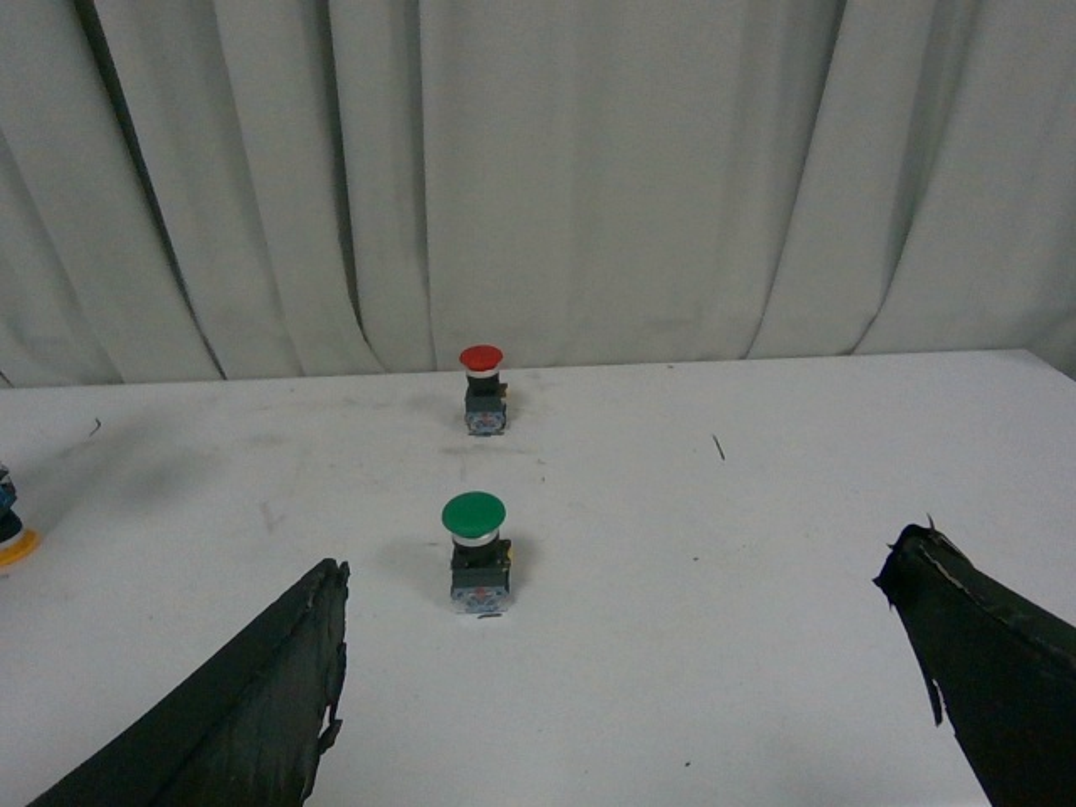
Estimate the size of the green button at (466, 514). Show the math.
Actual size ≈ 3.8 cm
Edge pixels: (443, 514), (505, 514)
Size in pixels = 505 - 443 = 62 px
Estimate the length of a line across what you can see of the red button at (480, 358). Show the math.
Actual size ≈ 3.7 cm
Edge pixels: (459, 358), (501, 358)
Size in pixels = 501 - 459 = 42 px
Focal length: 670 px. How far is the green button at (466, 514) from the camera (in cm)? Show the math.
Distance from the camera = focal length · actual size / size in pixels = 670 · 3.8 / 62 = 41.1 cm
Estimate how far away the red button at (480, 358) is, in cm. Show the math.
Distance from the camera = focal length · actual size / size in pixels = 670 · 3.7 / 42 = 59.0 cm
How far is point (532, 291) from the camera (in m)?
0.662
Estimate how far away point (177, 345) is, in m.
0.692
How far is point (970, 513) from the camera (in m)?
0.503
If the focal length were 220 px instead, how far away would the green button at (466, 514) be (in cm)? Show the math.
Distance from the camera = focal length · actual size / size in pixels = 220 · 3.8 / 62 = 13.5 cm
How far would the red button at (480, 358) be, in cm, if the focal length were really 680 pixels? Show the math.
Distance from the camera = focal length · actual size / size in pixels = 680 · 3.7 / 42 = 59.9 cm
